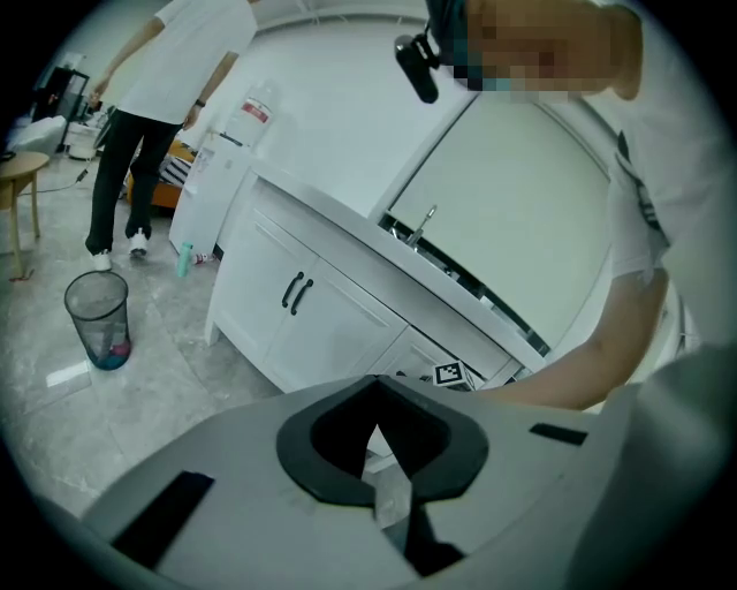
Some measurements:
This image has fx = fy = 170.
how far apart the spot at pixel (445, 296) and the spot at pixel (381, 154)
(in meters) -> The spot at pixel (445, 296) and the spot at pixel (381, 154) are 0.836 m apart.
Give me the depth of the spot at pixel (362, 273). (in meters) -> The spot at pixel (362, 273) sits 0.424 m from the camera.
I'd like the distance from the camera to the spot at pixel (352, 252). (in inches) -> From the viewpoint of this photo, the spot at pixel (352, 252) is 16.5 in away.
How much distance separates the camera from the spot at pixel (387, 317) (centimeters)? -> The distance from the camera to the spot at pixel (387, 317) is 43.3 cm.
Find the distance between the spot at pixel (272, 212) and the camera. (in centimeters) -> The spot at pixel (272, 212) sits 44.5 cm from the camera.
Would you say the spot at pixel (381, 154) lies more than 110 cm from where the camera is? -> no
